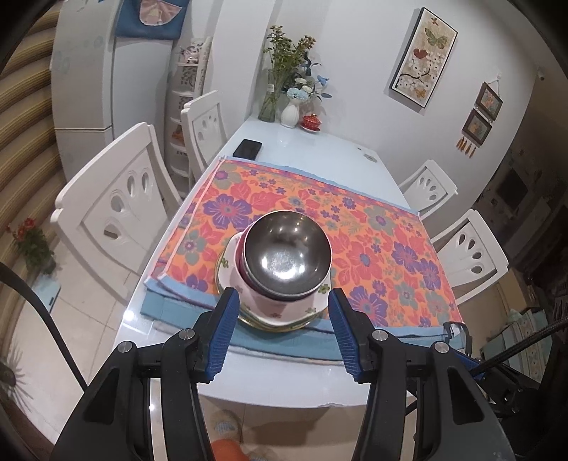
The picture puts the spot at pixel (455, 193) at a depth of 79.2 centimeters.
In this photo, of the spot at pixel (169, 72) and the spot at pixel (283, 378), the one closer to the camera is the spot at pixel (283, 378).
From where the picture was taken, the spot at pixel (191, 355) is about 6.7 centimeters away.
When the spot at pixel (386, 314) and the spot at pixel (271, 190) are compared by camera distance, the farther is the spot at pixel (271, 190).
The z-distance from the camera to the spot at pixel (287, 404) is 25.6 centimeters.
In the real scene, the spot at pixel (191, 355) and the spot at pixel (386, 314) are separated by 43.4 centimeters, point to point.
